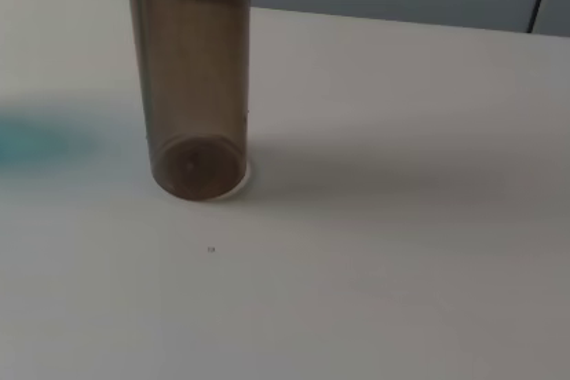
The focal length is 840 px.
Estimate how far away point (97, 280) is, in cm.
46.3
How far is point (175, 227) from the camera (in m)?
0.490
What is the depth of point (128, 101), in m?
0.566
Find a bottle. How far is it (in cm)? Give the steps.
Pixel: (192, 64)
Opposite edges: (136, 56), (248, 56)
Apparent span = 248 - 136 = 112 px
Real span ~ 5.9 cm
Depth = focal length * real span / apparent span = 840 * 5.9 / 112 = 44.2 cm
